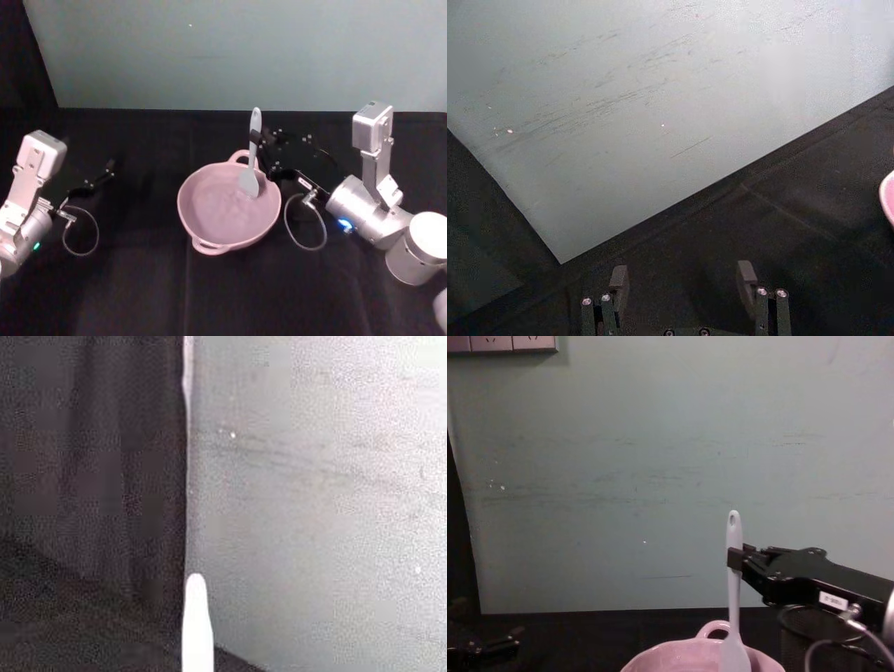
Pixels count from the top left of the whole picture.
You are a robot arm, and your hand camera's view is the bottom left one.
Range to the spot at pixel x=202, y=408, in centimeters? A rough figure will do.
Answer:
91
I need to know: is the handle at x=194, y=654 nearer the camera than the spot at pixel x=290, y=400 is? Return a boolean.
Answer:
True
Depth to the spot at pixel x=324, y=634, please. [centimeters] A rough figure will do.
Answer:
83
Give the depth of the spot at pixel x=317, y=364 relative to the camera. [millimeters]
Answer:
762
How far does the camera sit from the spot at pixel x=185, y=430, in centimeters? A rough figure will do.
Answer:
91
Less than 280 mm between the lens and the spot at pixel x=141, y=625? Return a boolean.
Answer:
False
